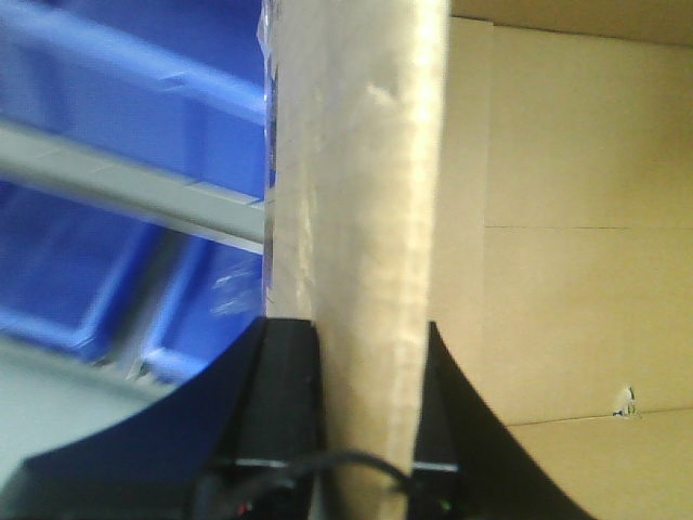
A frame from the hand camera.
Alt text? Close-up of a brown cardboard box edge with dark gripper parts below and blurry blue bins behind.
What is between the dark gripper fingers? the cardboard box's edge
Along the viewing direction, how far away is the grey shelf rail seen at (131,184)? Round it. Reply in plain English. Depth: 0.58 meters.
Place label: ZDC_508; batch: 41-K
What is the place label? ZDC_508
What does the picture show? The edge and inside of a cardboard box seen up close, with black gripper fingers at the bottom and blue bins on the left.
What depth does the camera see the spot at pixel (544,459) at? Round it. Reply in plain English. Around 0.31 meters.
